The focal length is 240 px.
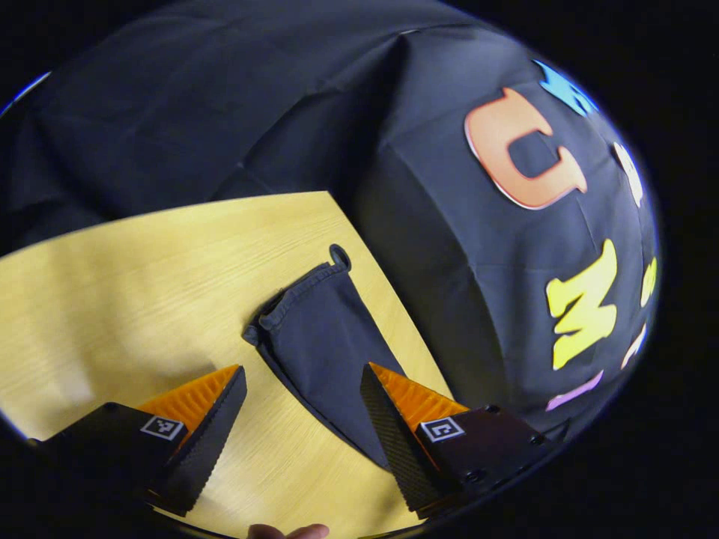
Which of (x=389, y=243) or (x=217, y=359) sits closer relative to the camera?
(x=217, y=359)

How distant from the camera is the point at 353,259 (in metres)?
0.437

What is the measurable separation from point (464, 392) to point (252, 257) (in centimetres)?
72.6

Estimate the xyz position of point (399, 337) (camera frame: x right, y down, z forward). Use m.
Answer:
(0.080, 0.143, 0.434)

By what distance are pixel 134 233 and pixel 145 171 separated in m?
0.424

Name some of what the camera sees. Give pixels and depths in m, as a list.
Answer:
- jeans (319, 337): 0.236 m
- table (132, 299): 0.104 m

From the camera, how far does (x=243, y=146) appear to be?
0.443 m

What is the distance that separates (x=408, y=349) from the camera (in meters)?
0.445

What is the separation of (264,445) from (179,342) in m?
0.111

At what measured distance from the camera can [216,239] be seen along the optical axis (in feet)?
0.642

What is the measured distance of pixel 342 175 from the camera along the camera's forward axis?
0.500 metres

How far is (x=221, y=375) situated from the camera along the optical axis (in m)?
0.106

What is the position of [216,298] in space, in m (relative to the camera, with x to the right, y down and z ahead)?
(-0.114, 0.026, 0.166)

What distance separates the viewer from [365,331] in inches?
12.64

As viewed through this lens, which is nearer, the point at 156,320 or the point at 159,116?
the point at 156,320

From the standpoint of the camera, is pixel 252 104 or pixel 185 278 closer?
pixel 185 278

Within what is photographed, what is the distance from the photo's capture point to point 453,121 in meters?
0.381

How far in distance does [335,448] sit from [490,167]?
564mm
